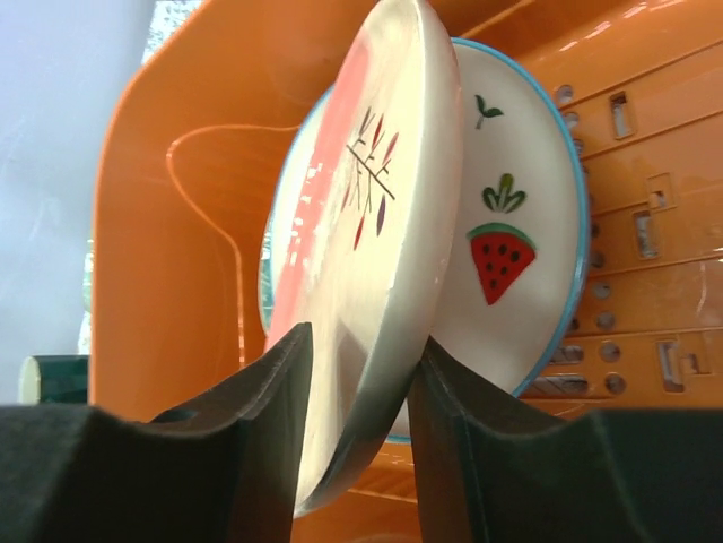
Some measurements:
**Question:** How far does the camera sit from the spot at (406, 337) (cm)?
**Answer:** about 11cm

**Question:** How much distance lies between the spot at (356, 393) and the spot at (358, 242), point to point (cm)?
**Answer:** about 5cm

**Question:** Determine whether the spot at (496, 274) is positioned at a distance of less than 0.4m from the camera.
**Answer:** yes

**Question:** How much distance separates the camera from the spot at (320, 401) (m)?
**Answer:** about 0.14m

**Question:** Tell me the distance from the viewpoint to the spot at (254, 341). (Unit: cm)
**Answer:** about 36cm

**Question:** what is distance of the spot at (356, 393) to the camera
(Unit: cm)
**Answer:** about 11cm

